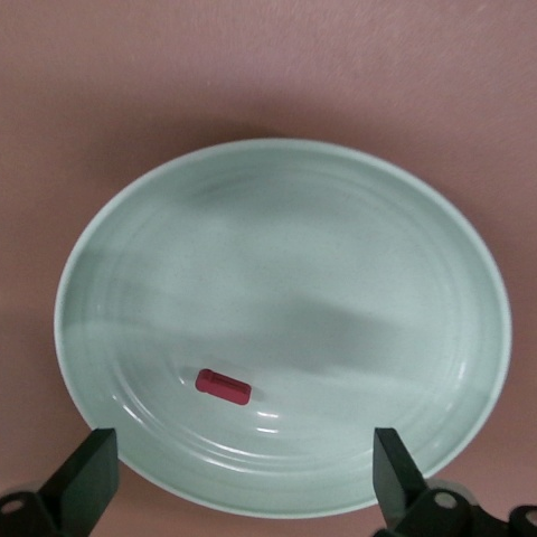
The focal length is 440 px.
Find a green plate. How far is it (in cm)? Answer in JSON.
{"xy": [384, 224], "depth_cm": 18.4}
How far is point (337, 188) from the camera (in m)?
0.177
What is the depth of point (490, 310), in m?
0.179
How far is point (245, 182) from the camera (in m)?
0.177
